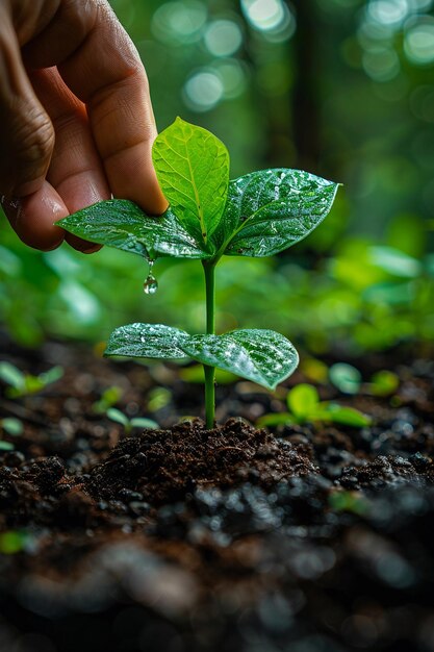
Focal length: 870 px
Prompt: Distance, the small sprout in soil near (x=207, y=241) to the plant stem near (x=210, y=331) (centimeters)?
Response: Approx. 3.6 cm

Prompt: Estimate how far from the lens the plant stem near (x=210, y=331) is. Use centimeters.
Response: Approx. 33.9 cm

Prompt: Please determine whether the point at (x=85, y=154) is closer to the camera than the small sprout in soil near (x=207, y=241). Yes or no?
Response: No

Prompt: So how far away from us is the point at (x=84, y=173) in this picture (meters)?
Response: Approx. 0.408 m

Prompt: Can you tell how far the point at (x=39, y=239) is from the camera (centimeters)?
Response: Approx. 38.1 cm

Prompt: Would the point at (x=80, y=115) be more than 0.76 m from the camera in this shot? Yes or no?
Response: No

